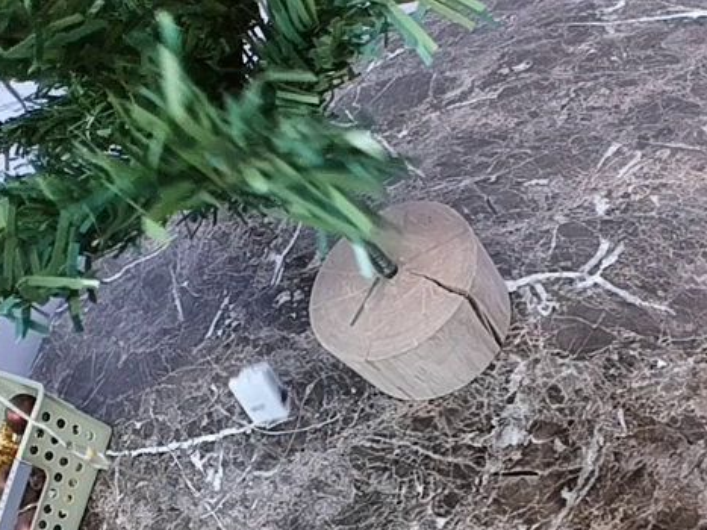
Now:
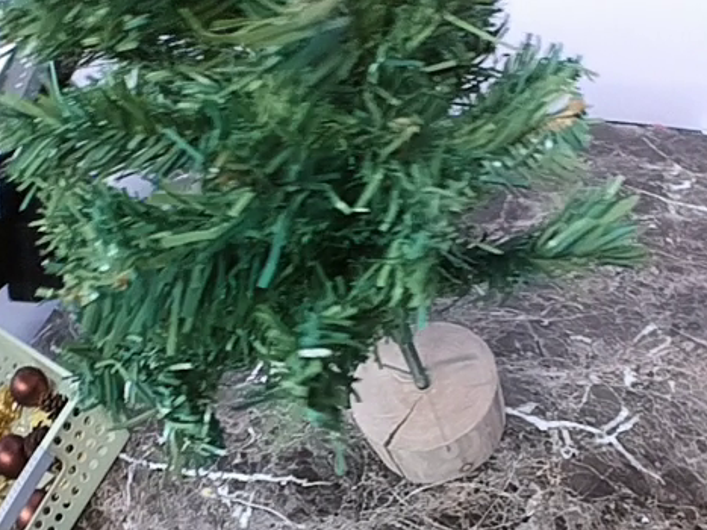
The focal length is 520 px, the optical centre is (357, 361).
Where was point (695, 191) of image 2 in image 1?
[632, 6]
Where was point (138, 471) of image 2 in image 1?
[123, 463]
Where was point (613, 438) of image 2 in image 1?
[598, 277]
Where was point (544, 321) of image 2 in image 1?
[491, 178]
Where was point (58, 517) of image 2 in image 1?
[56, 529]
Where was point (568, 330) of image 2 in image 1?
[520, 178]
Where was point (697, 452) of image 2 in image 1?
[706, 266]
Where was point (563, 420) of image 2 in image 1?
[534, 273]
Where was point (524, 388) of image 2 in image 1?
hidden
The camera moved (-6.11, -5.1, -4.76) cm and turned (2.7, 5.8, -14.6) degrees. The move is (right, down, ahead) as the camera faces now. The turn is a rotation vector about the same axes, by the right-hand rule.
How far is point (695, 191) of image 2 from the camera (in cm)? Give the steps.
In image 1: (632, 6)
Lens distortion: too large to triangulate
Depth by eye ≈ 38.8 cm
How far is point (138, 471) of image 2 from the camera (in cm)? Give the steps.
In image 1: (123, 463)
Lens distortion: too large to triangulate
Depth by eye ≈ 42.0 cm
